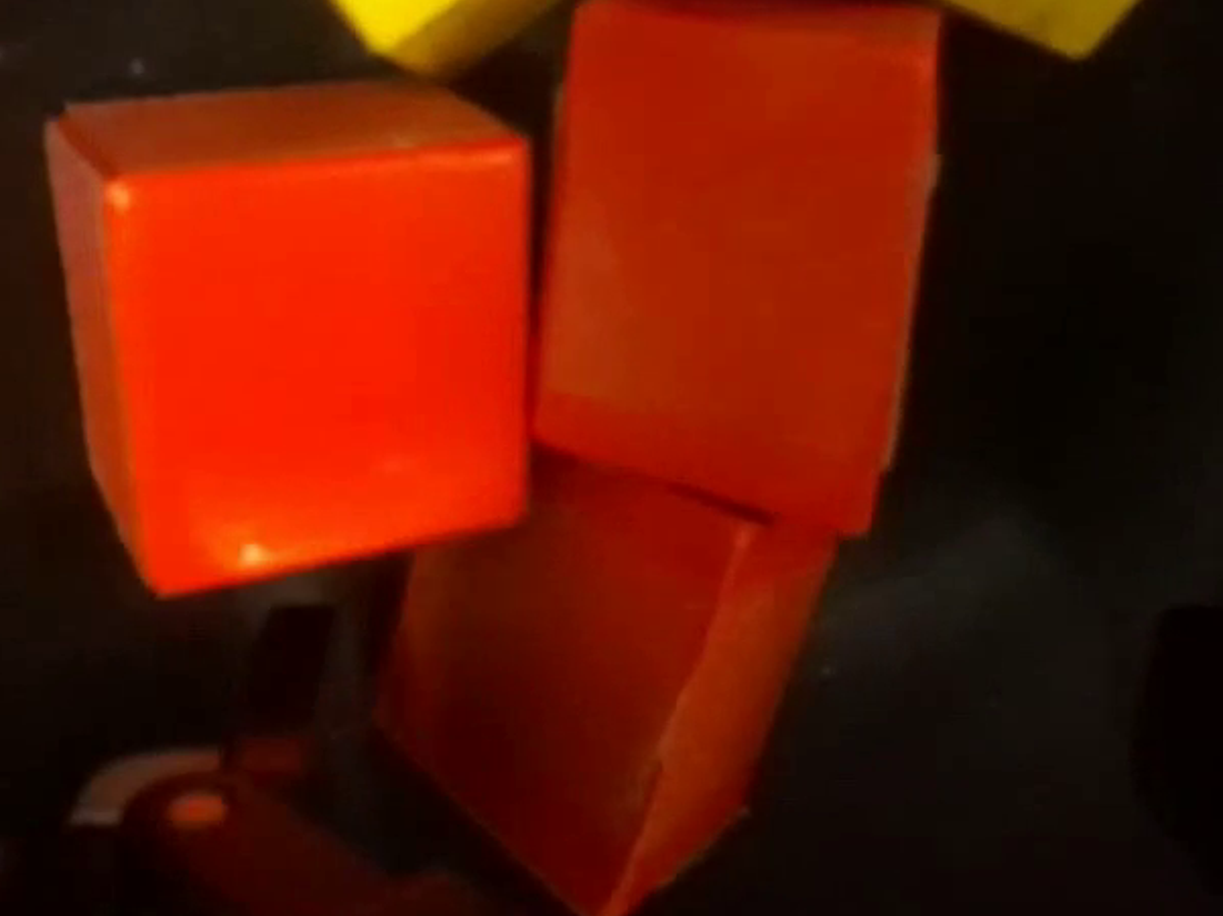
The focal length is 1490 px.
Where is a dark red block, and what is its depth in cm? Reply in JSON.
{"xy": [584, 673], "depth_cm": 14.3}
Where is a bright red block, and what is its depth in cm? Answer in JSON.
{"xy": [330, 346], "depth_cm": 12.3}
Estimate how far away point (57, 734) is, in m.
0.14
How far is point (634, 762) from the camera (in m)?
0.14
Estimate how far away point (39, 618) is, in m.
0.14
